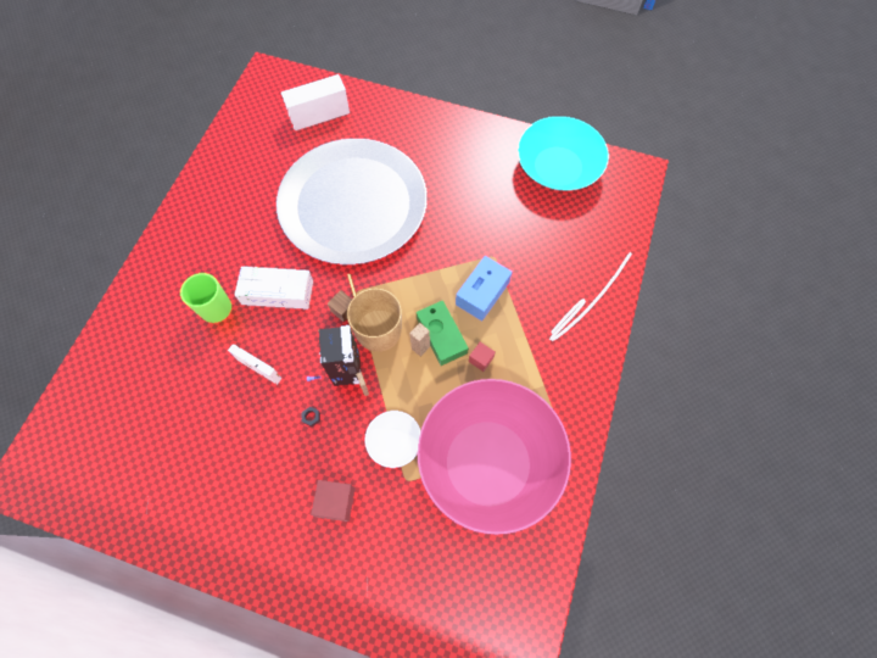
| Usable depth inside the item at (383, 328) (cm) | 7.1 |
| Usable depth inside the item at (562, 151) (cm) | 3.9 |
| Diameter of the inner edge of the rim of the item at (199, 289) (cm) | 5.3 |
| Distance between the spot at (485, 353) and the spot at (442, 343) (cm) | 6.9 |
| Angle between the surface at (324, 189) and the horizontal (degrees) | 0 |
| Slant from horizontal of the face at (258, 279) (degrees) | 0 |
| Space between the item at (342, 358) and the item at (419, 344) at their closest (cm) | 8.4 |
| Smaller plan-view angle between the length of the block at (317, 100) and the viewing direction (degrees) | 66 |
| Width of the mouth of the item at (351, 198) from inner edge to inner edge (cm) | 26.3 |
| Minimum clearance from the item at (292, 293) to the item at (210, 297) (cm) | 1.6 |
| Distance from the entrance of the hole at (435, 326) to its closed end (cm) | 0.7 |
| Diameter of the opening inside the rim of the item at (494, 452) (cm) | 20.2 |
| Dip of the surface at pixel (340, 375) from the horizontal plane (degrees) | 90 |
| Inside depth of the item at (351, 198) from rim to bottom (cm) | 1.5 |
